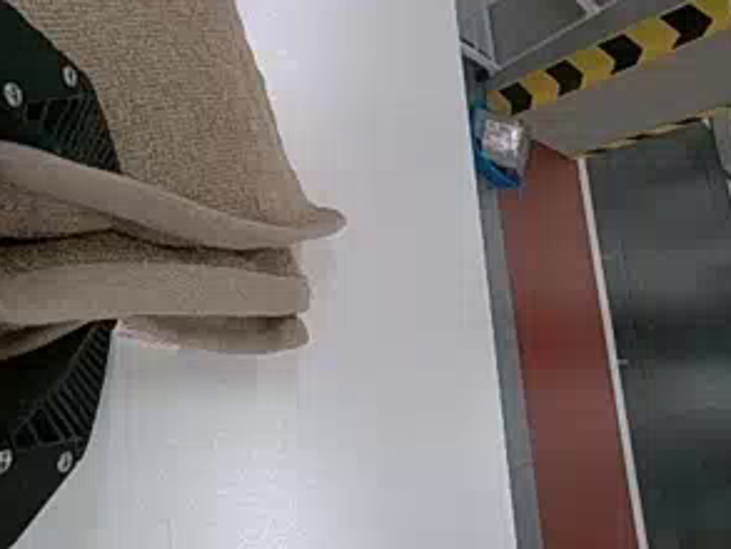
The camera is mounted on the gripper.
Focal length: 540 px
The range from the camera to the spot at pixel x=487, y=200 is 215.9 cm.
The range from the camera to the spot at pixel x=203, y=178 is 22.1 cm.
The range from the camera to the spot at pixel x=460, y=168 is 36.6 cm.
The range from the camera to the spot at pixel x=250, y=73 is 24.2 cm.
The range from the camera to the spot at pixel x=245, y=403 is 21.7 cm.
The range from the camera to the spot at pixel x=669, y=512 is 296.9 cm.
